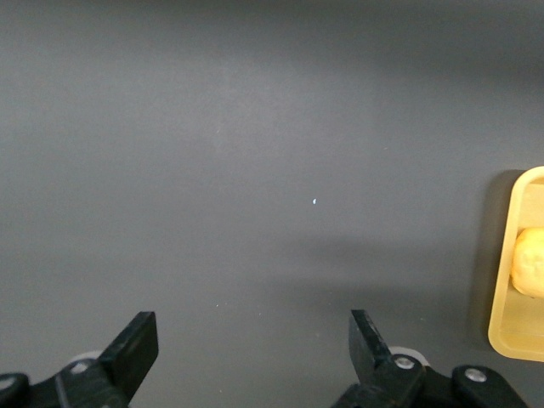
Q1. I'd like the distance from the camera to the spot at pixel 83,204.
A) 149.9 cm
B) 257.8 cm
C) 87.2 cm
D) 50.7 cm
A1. D)

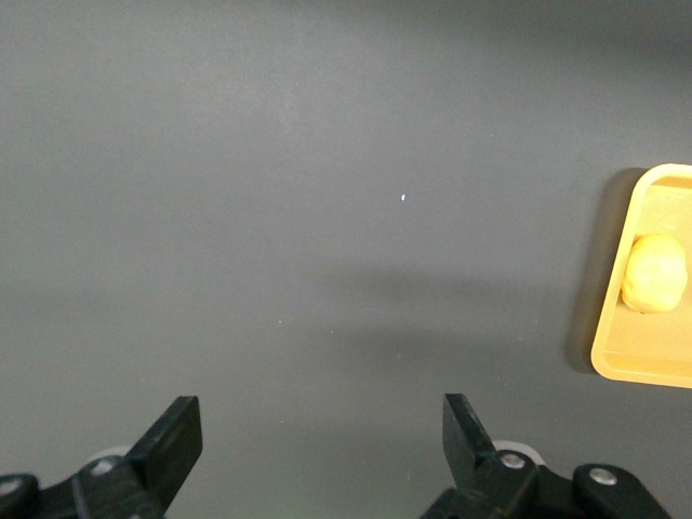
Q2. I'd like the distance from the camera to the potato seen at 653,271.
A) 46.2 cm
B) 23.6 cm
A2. A)

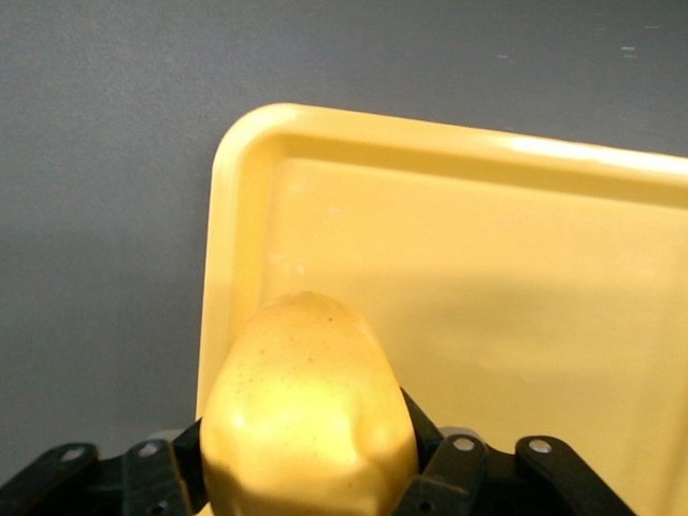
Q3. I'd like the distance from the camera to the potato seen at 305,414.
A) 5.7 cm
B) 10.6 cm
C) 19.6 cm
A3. B)

